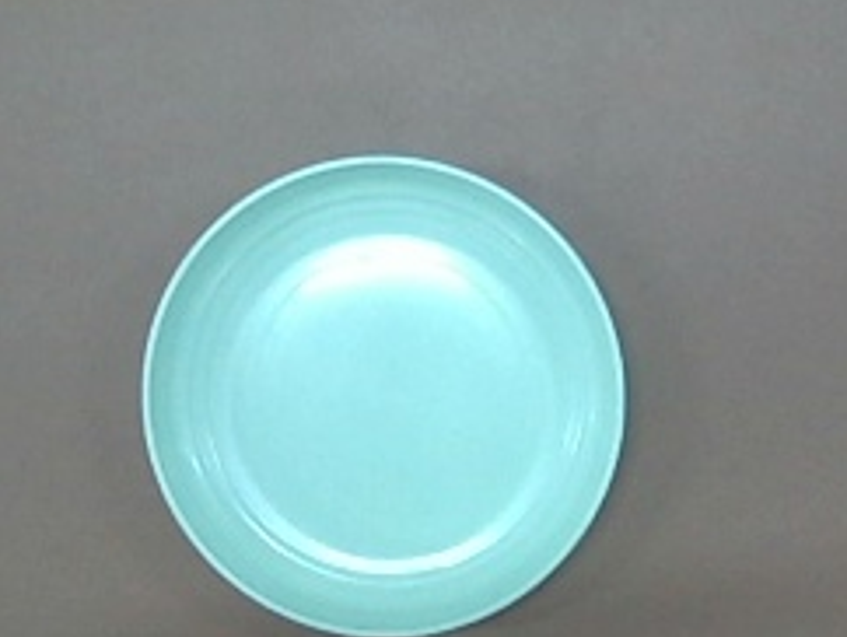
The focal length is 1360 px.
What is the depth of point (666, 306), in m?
0.574
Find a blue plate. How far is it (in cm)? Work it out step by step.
Location: (383, 355)
Endpoints: (145, 397), (621, 397)
Size in pixels = 621 - 145 = 476 px
Real size ≈ 19.4 cm
Distance from the camera = focal length · real size / size in pixels = 1360 · 19.4 / 476 = 55.4 cm
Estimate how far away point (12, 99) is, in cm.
56.6
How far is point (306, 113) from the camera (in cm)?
56.7
